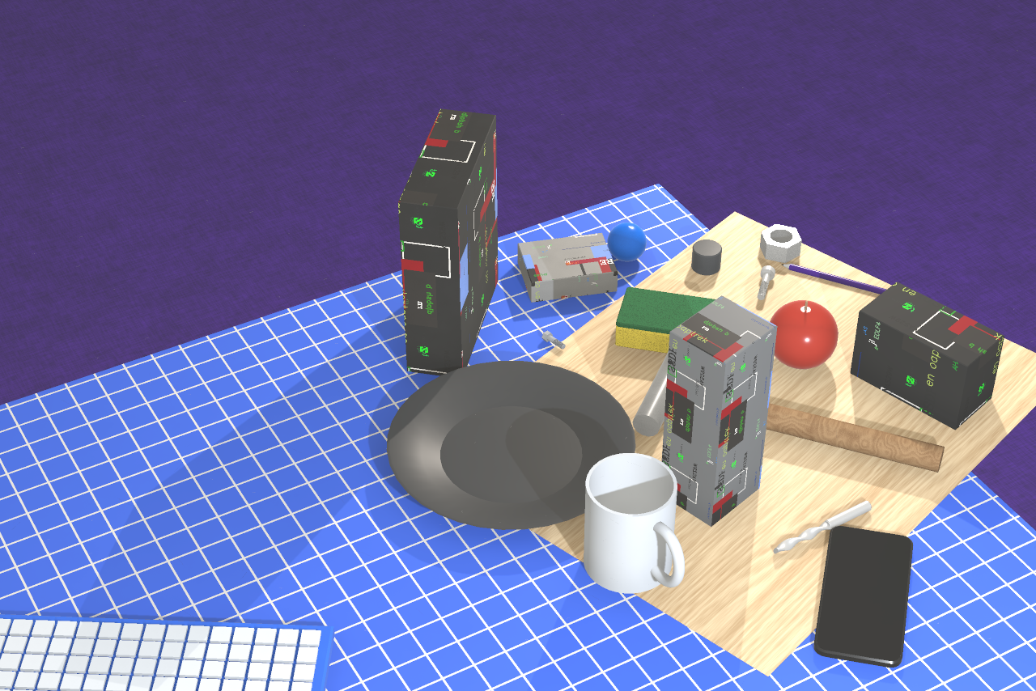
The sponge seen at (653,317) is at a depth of 1.89 m.
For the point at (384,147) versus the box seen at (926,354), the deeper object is the point at (384,147).
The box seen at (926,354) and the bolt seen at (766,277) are 0.24 m apart.
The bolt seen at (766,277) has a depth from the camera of 1.98 m.
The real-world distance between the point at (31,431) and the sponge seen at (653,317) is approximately 0.62 m.
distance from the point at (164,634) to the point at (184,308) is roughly 1.70 m
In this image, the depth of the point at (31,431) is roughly 1.81 m.
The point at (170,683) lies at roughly 1.55 m from the camera.
